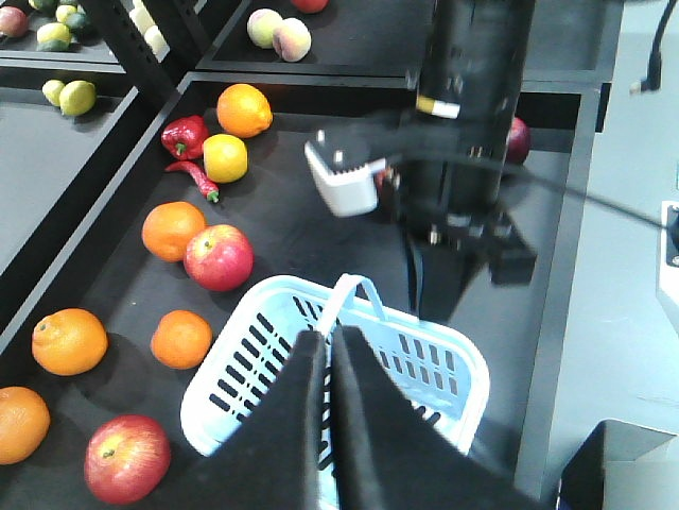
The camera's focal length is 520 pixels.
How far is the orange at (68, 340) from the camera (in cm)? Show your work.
True size ≈ 8.9 cm
Opposite edges: (59, 312), (79, 373)
Size in pixels = √((79 - 59)² + (373 - 312)²) = 64 px
Depth = focal length · true size / size in pixels = 520 · 8.9 / 64 = 72.3 cm
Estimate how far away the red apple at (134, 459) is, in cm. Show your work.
True size ≈ 9.4 cm
Opposite edges: (85, 459), (170, 459)
Size in pixels = 170 - 85 = 85 px
Depth = focal length · true size / size in pixels = 520 · 9.4 / 85 = 57.5 cm
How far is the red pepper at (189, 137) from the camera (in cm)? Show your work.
True size ≈ 8.2 cm
Opposite edges: (166, 149), (207, 128)
Size in pixels = √((207 - 166)² + (149 - 128)²) = 46 px
Depth = focal length · true size / size in pixels = 520 · 8.2 / 46 = 92.7 cm
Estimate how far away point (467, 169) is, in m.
0.310
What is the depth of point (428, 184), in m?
0.322
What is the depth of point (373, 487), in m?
0.061
